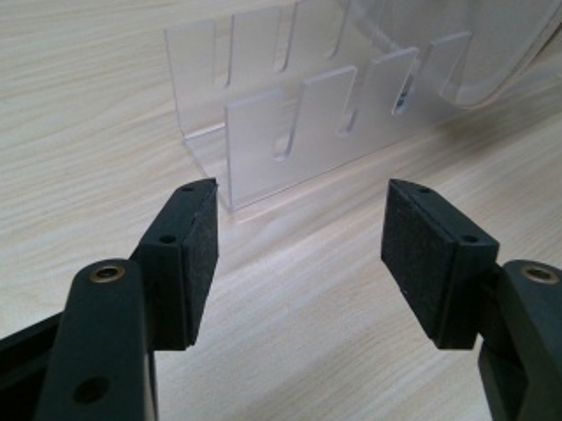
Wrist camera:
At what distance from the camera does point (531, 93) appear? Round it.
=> About 11 inches
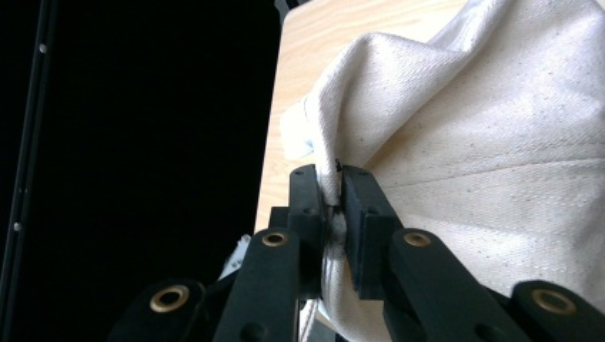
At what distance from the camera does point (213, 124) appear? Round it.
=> About 51 inches
